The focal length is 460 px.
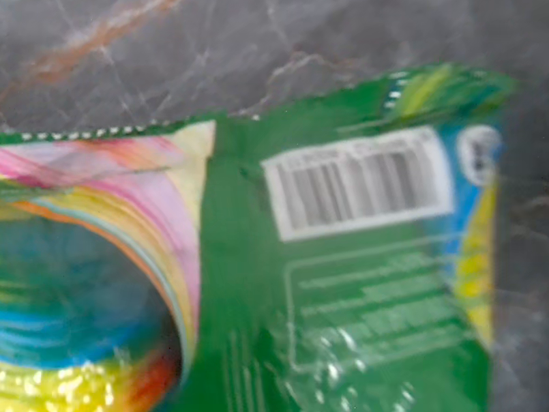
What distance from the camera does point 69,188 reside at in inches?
3.43

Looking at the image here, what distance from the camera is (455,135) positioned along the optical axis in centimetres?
10.4

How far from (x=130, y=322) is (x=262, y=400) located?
0.030 metres

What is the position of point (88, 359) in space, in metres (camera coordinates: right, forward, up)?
(-0.035, 0.080, -0.027)

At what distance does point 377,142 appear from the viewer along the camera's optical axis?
0.100 metres

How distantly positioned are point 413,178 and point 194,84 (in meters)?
0.054

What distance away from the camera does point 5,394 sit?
0.257 ft

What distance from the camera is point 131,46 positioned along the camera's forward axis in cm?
11.0

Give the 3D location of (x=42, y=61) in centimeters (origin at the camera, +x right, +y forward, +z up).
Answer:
(-5.5, 10.6, 3.2)

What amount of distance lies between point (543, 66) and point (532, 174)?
0.080ft

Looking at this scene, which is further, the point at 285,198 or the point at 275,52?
the point at 275,52

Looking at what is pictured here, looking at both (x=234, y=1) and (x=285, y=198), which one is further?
(x=234, y=1)

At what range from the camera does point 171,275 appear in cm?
8.4

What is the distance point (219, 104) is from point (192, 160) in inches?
1.00

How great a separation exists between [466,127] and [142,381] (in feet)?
0.269

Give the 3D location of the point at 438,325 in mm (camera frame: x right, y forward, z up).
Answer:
(33, 99, -24)

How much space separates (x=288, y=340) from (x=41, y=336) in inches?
1.87

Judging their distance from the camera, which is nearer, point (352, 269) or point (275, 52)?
point (352, 269)

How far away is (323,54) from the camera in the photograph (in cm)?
11.9

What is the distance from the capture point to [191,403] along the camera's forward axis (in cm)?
8.3

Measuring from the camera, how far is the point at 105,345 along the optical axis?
0.080 m
